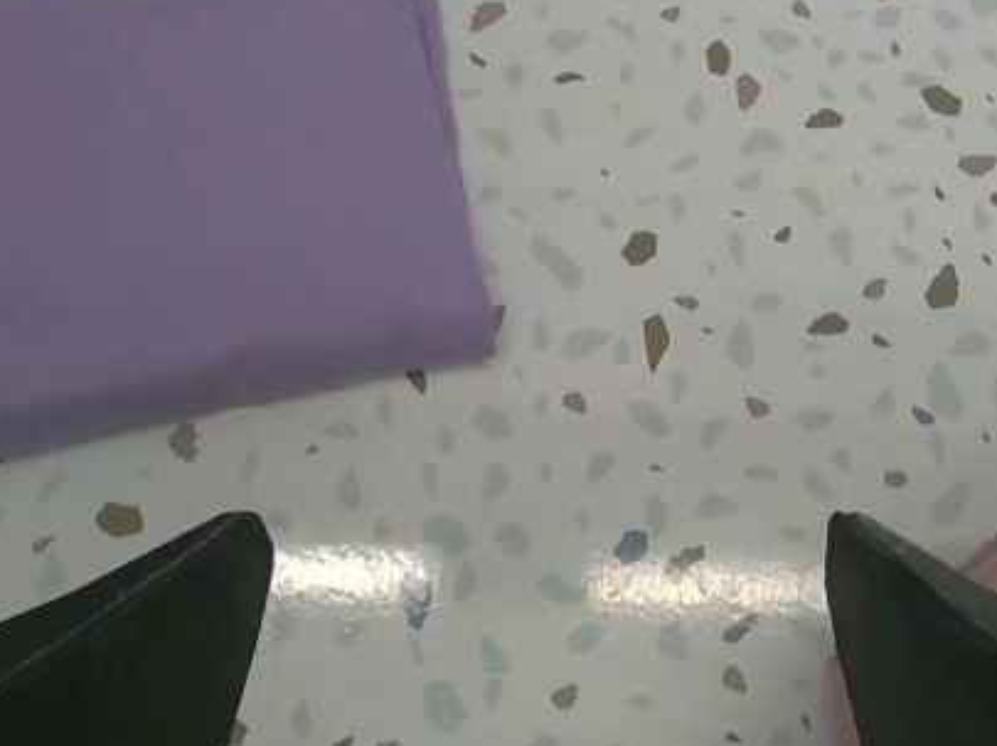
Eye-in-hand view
end effector lateral offset to the lavender t-shirt seen at column 161, row 240:
left: 0.169 meters
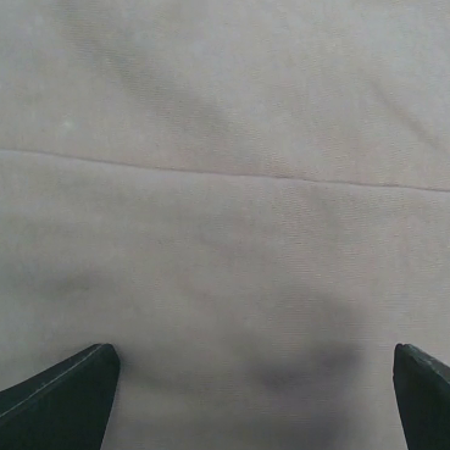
end effector lateral offset to the cloth seen at column 272, row 225:
right: 0.006 meters
